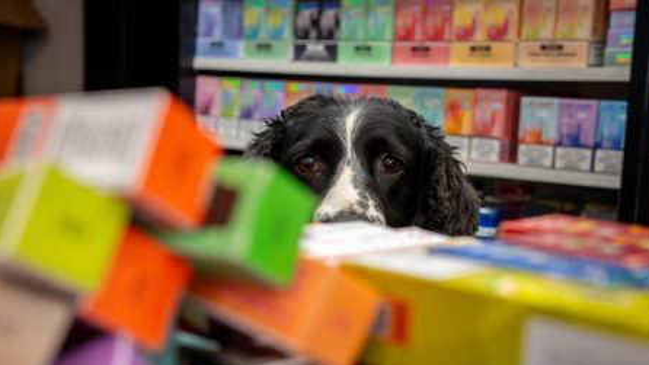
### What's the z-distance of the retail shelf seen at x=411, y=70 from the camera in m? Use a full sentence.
The range from the camera to the retail shelf seen at x=411, y=70 is 2.08 meters.

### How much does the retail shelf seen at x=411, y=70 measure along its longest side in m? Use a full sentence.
Based on the photo, the length of the retail shelf seen at x=411, y=70 is estimated at 0.61 meters.

